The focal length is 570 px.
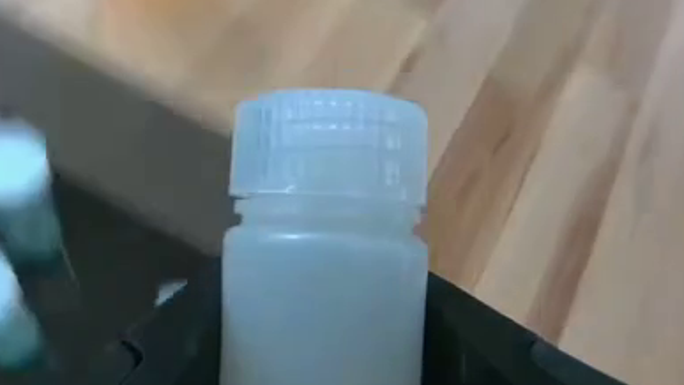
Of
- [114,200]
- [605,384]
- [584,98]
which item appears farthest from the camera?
[584,98]

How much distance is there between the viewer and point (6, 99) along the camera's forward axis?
25.2cm

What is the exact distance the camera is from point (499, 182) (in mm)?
315

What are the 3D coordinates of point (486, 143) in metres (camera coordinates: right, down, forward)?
(0.077, -0.026, 0.324)

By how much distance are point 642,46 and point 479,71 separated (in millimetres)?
127

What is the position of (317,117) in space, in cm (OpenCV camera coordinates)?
(-0.4, -1.1, 8.6)

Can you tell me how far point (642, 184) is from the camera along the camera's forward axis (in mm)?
344

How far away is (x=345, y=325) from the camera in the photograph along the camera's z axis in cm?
8.0

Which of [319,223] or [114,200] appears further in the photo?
[114,200]

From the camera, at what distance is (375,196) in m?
0.085

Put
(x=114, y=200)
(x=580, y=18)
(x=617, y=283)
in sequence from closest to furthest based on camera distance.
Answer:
1. (x=114, y=200)
2. (x=617, y=283)
3. (x=580, y=18)

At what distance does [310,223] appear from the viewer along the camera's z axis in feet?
0.271

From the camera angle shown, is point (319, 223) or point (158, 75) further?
point (158, 75)

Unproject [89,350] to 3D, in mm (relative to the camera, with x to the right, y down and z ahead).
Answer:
(-101, 63, 216)

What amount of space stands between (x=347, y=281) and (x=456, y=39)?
0.301 metres

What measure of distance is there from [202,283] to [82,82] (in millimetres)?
217

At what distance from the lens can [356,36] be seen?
1.096 feet

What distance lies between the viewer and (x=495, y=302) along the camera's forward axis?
282 mm

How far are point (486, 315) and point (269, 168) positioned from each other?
0.039 meters

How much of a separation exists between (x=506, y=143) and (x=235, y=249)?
267 millimetres

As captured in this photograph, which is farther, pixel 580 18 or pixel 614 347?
pixel 580 18

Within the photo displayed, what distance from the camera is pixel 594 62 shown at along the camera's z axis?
37.9cm

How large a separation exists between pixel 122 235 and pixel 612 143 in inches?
10.91
